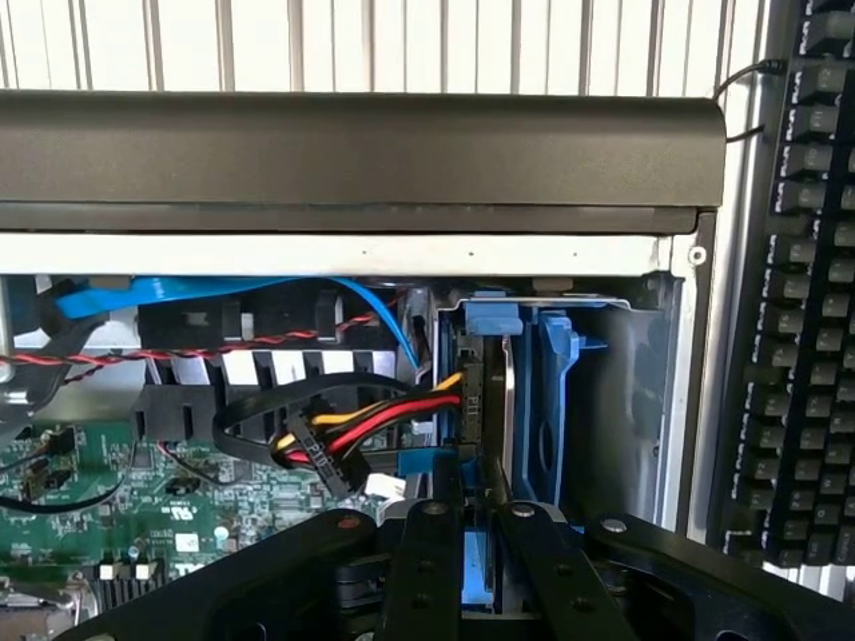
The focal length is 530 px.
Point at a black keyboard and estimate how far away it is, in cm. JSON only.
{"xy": [782, 510], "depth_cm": 30.9}
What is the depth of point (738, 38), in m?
0.297
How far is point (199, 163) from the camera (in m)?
0.135
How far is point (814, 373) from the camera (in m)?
0.292
